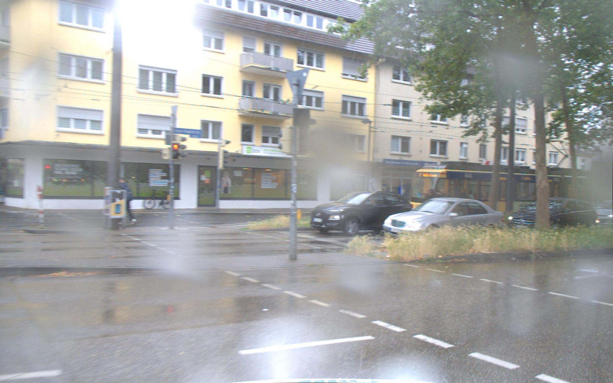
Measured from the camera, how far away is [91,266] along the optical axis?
8988 mm

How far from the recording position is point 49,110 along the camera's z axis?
2773cm

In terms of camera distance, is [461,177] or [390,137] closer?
[461,177]

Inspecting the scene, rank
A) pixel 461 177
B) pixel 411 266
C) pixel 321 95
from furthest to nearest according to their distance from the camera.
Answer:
1. pixel 321 95
2. pixel 461 177
3. pixel 411 266

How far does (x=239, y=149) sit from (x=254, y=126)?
1933 millimetres

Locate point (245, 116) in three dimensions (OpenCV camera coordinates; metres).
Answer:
(-4.36, -4.55, 34.14)

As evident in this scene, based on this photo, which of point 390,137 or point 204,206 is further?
point 390,137

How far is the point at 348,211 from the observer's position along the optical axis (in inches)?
696

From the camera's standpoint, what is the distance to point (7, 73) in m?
29.6

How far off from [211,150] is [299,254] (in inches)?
882

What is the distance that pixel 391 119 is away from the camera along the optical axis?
136 feet

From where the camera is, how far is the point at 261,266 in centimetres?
1039

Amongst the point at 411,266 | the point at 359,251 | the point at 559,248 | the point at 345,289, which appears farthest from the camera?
the point at 559,248

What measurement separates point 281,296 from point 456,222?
32.8ft

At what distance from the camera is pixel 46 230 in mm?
15025

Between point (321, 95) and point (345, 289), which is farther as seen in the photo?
point (321, 95)

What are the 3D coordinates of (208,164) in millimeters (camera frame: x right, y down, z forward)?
(-6568, -1453, 32776)

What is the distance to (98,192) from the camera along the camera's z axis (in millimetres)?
29214

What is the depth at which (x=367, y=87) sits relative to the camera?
3992 centimetres

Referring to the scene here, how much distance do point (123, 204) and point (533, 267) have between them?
1248 centimetres

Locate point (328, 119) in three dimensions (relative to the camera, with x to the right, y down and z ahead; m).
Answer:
(1.24, -4.83, 37.88)

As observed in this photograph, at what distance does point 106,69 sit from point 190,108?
5234 mm

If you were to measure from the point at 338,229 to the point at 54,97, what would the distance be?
62.3 ft
